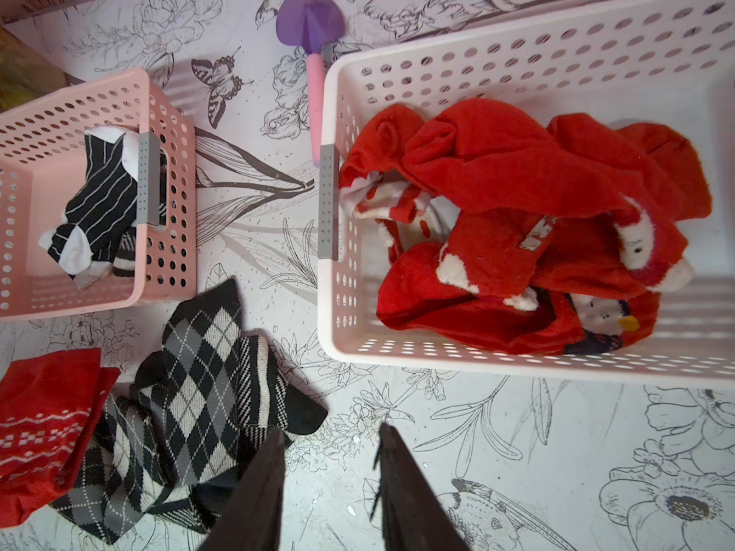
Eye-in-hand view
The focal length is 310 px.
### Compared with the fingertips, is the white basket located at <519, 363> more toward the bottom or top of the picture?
top

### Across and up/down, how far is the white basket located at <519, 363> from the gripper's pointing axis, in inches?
right 4.3 in; down 1.5 in

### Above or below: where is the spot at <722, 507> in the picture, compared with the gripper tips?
below

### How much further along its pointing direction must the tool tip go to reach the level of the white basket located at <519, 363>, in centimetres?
about 7.6 cm

